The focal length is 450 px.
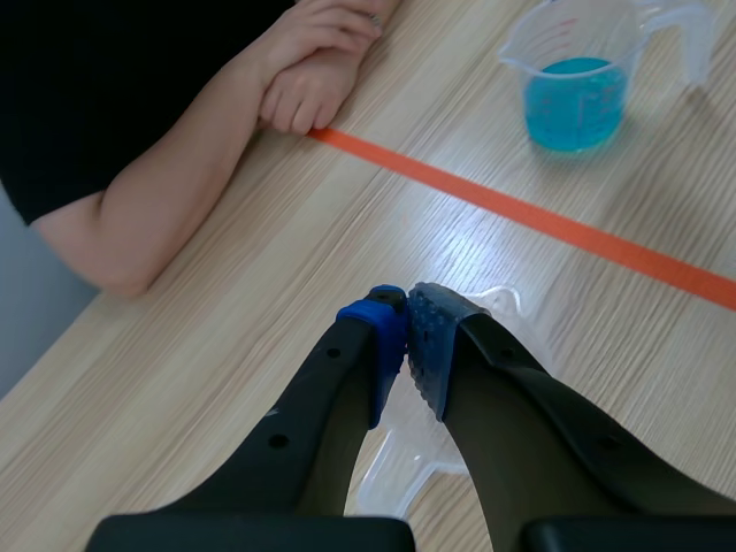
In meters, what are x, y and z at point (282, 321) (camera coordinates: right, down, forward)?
(-0.077, 0.031, 0.394)

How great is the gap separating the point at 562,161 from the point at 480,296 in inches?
5.42

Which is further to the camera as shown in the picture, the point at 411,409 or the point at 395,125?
the point at 395,125

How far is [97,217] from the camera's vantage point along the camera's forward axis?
415mm

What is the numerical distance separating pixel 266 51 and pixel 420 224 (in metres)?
0.251

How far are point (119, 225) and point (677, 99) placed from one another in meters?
0.497

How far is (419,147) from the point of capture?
433mm

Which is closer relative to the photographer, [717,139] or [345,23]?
[717,139]

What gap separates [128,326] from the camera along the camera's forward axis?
0.454 m

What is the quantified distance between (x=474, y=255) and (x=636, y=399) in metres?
0.150

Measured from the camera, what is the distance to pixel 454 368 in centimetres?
7.3

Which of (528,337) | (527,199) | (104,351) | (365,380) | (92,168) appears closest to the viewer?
(365,380)

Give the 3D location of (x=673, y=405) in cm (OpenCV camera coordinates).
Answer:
(18.1, 7.2, 26.8)

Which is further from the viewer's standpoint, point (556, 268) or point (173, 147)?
point (173, 147)

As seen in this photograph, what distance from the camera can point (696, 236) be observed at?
30.8cm

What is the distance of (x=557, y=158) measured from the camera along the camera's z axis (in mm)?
375

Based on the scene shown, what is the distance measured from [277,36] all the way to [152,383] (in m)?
0.367

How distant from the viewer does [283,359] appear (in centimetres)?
37.6

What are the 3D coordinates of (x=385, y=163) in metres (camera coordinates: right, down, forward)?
(0.014, -0.118, 0.438)

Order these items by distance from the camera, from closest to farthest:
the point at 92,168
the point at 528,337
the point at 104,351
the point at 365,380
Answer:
1. the point at 365,380
2. the point at 528,337
3. the point at 92,168
4. the point at 104,351

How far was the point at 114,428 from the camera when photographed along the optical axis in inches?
15.79

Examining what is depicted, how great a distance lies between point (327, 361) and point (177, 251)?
0.454 meters

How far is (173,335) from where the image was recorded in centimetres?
42.9
